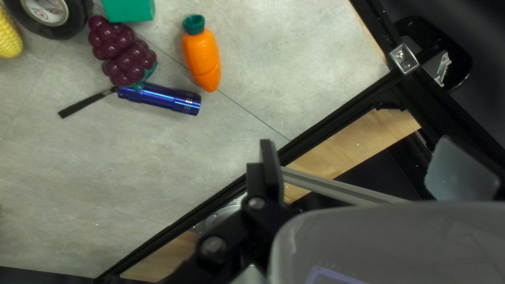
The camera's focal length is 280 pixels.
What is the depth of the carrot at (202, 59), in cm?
27.6
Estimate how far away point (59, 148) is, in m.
0.371
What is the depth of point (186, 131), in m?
0.380
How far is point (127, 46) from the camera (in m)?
0.256
